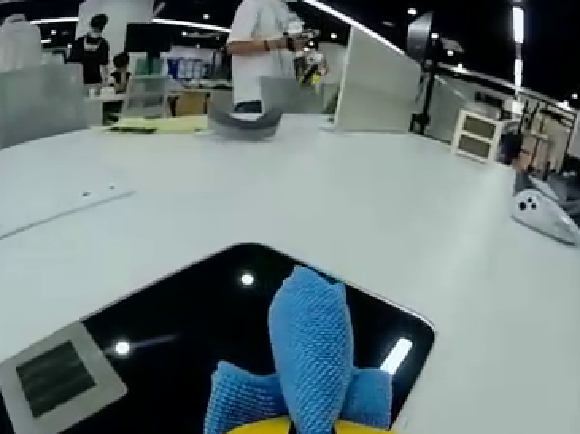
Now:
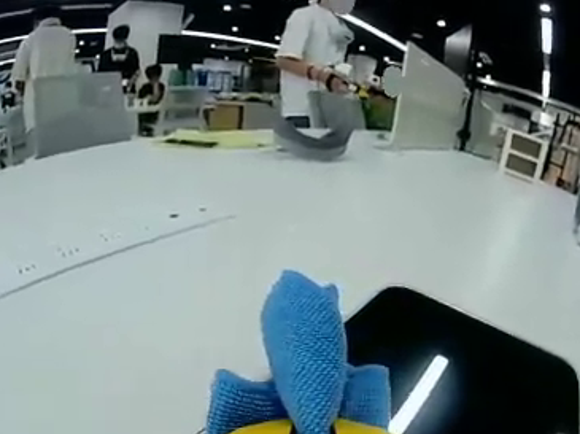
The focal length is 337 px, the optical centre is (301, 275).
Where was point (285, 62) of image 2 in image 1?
[234, 49]
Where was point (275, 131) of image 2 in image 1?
[210, 115]
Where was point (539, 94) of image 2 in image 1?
[511, 83]
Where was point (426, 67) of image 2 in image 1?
[374, 51]
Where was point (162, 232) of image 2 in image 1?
[73, 208]
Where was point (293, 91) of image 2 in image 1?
[242, 77]
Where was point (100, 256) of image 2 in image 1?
[20, 229]
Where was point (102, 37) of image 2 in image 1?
[73, 26]
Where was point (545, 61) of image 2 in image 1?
[517, 50]
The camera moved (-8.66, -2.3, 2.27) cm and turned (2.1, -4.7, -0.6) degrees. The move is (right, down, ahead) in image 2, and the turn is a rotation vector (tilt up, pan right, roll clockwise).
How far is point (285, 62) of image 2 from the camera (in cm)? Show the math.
In image 1: (234, 49)
Lens distortion: too large to triangulate
Estimated depth ≈ 121.2 cm
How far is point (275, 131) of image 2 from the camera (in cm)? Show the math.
In image 1: (210, 115)
Lens distortion: too large to triangulate
Estimated depth ≈ 64.6 cm
